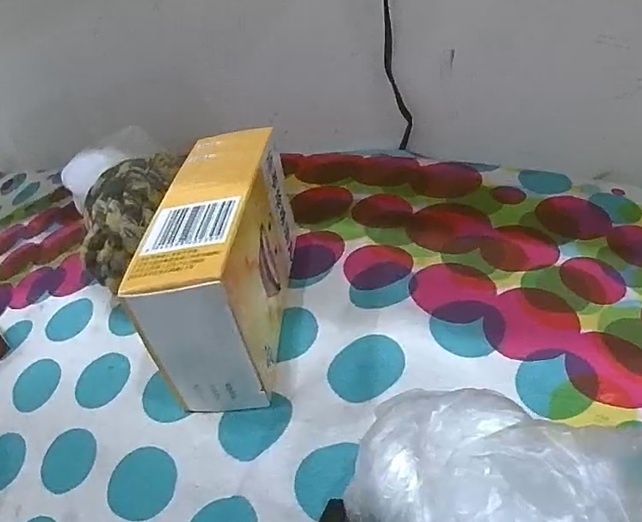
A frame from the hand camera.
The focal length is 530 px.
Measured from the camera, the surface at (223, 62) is 270 mm away.
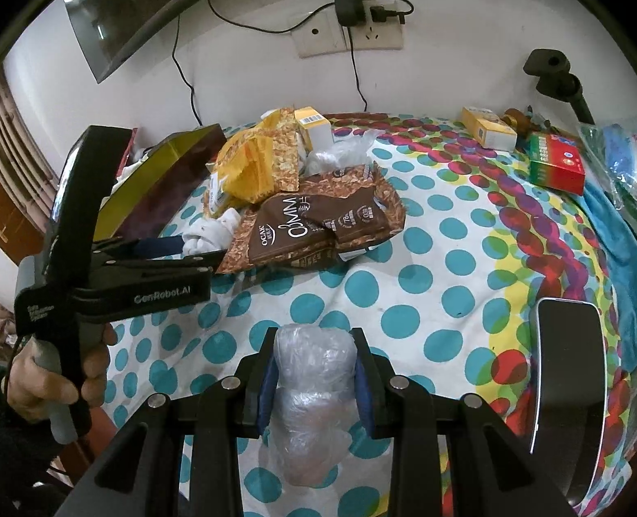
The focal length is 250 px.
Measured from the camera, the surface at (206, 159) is 341 mm away.
